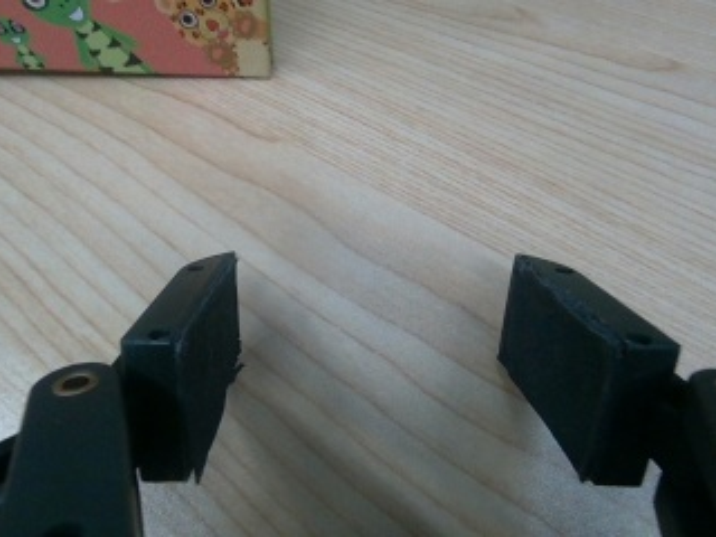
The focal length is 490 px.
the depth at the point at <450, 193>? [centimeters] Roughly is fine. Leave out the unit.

13

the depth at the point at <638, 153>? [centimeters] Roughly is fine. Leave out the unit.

14

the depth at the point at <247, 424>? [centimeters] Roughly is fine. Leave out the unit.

10

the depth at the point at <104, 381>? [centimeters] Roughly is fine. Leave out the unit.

6

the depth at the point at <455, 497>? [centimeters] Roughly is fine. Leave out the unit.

10

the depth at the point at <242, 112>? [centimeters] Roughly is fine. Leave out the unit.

15

